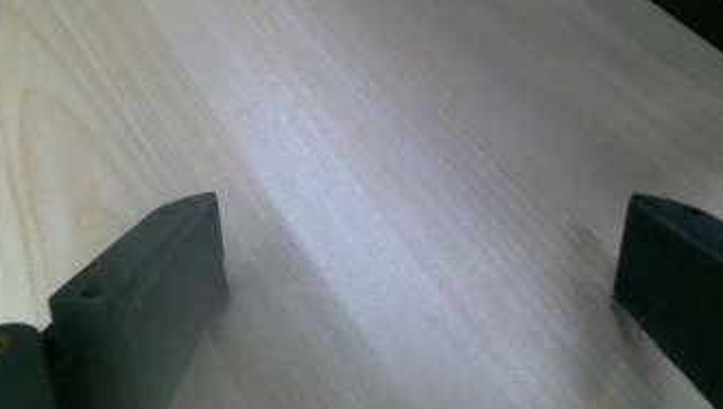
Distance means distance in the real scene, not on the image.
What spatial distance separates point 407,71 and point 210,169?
0.190 feet

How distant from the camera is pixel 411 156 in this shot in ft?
0.382

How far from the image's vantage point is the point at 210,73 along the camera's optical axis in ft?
0.428

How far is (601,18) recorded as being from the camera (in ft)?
0.443

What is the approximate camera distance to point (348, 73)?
12.9 centimetres

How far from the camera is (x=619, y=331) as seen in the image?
0.314ft

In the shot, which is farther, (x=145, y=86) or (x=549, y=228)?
(x=145, y=86)

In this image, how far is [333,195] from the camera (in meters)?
0.113

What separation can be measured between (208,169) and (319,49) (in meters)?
0.047

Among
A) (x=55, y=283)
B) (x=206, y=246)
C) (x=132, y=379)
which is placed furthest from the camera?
(x=55, y=283)

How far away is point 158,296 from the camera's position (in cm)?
6.8

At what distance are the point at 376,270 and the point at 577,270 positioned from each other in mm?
44

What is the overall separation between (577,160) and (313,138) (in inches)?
2.58

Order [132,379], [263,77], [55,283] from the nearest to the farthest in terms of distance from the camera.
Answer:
[132,379]
[55,283]
[263,77]

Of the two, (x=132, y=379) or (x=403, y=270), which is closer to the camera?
(x=132, y=379)

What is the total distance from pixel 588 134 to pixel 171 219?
0.324 feet

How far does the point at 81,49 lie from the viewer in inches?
5.37

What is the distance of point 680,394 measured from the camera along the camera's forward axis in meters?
0.090

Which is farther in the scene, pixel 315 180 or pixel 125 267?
pixel 315 180

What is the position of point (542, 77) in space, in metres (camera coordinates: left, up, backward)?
(-0.049, 0.034, -0.126)

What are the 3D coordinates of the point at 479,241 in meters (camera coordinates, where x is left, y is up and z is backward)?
(-0.027, -0.008, -0.106)

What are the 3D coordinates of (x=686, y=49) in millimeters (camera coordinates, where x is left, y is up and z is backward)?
(-92, 44, -128)
